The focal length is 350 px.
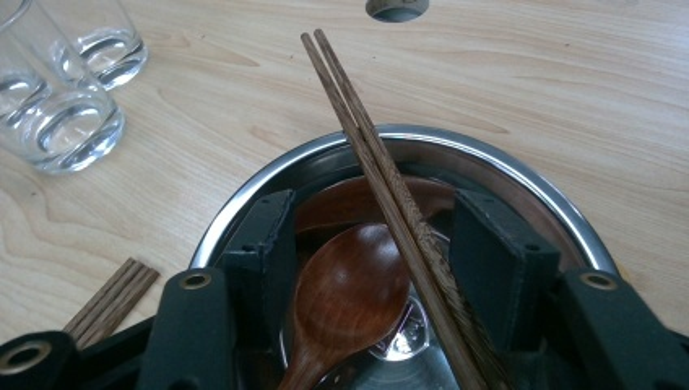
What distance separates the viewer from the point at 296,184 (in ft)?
0.476

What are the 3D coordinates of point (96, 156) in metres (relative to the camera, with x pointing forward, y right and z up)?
(0.224, -0.158, 0.024)

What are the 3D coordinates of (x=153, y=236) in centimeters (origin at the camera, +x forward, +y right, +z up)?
(19.0, -10.3, -2.2)

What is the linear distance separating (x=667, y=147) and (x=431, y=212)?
5.56 inches

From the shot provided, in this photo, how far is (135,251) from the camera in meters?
0.186

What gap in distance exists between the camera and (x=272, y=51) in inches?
10.41

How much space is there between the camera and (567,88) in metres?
0.210

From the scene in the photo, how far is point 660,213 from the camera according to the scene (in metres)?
0.163

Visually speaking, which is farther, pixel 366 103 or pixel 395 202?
pixel 366 103

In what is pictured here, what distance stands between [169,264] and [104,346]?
128 mm

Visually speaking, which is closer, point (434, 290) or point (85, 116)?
point (434, 290)

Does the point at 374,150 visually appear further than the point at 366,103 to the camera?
No

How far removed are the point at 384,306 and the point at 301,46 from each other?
206 millimetres

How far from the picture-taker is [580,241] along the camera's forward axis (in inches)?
4.31

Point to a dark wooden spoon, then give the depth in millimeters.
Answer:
(350, 293), 137 millimeters

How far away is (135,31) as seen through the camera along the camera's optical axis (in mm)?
271

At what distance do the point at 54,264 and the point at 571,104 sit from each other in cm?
30.1

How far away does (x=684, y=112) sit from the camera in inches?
7.50
